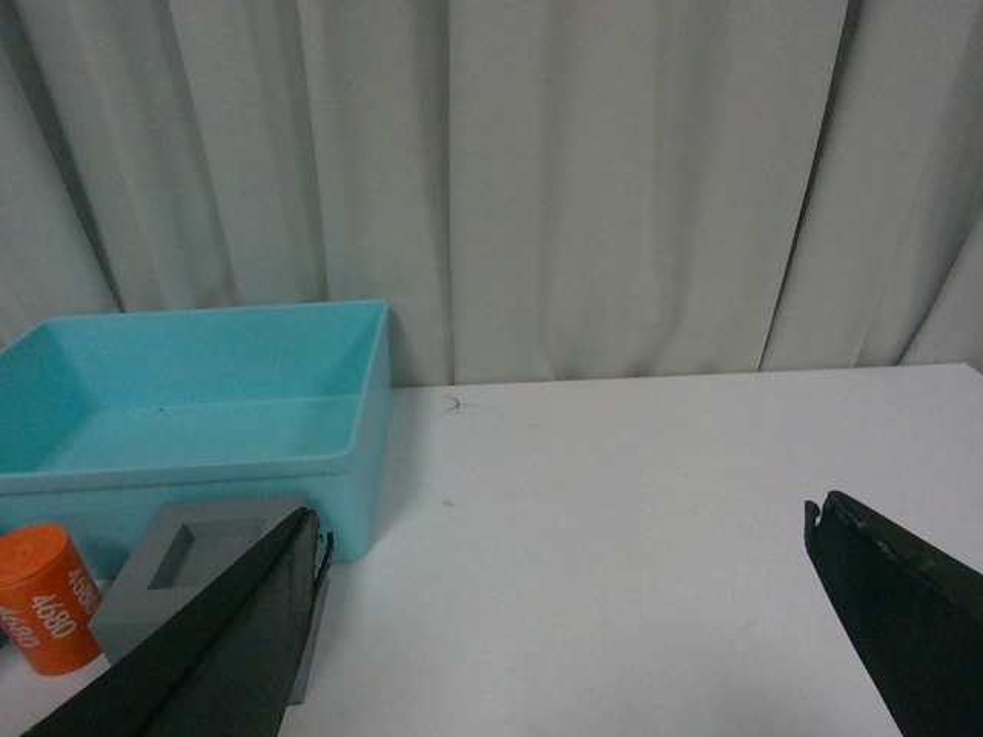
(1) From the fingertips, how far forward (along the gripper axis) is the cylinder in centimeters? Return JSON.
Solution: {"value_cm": 15.4}
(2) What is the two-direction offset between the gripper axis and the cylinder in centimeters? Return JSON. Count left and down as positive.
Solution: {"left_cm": 25.5, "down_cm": 20.4}
